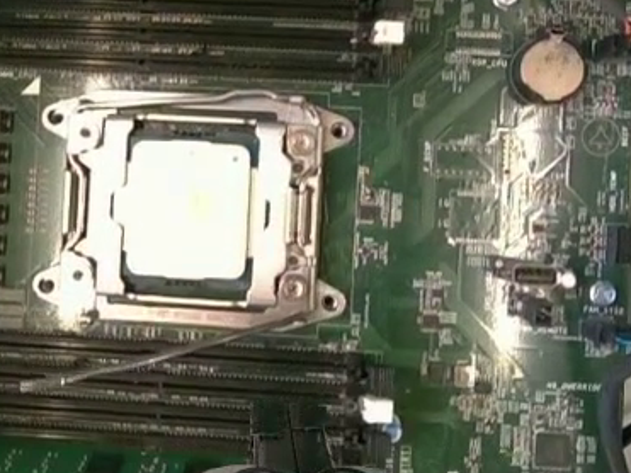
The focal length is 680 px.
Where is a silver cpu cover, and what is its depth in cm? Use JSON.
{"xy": [92, 216], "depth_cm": 21.8}
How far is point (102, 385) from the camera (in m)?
0.220
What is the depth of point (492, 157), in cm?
21.9
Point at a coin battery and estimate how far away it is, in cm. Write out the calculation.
Position in the image: (548, 67)
Endpoints: (512, 94), (579, 51)
Span in pixels = √((579 − 512)² + (94 − 51)²) = 80 px
Physical span ≈ 2.4 cm
Depth = focal length × physical span ÷ span in pixels = 680 × 2.4 ÷ 80 = 20.4 cm
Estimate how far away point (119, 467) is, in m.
0.206
